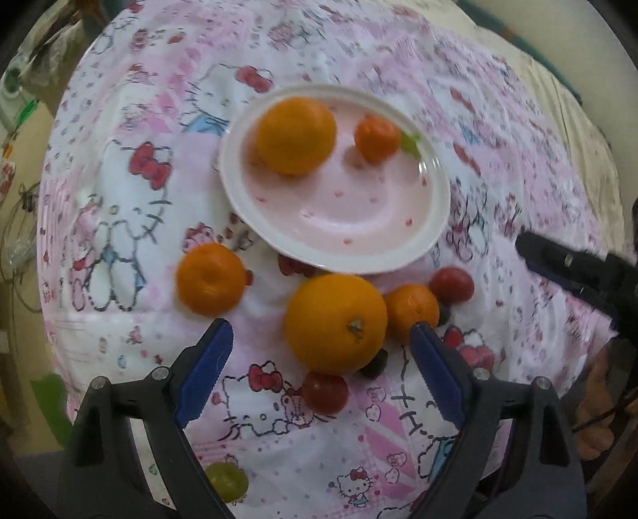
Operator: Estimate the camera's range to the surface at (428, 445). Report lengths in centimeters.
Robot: 12.7 centimeters
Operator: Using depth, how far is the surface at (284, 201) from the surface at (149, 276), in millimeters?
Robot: 116 millimeters
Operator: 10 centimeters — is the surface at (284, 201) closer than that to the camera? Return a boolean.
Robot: false
